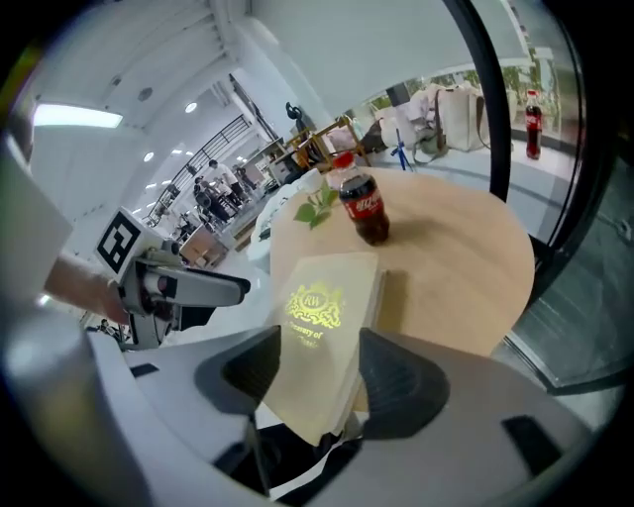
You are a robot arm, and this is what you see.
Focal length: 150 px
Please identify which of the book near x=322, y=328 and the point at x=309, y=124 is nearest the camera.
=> book near x=322, y=328
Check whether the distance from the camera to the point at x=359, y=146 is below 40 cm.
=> No
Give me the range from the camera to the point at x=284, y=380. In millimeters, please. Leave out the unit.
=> 144
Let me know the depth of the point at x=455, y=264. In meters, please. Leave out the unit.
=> 0.162
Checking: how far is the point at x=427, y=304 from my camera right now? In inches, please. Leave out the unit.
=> 6.2
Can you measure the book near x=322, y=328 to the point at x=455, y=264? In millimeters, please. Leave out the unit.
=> 194
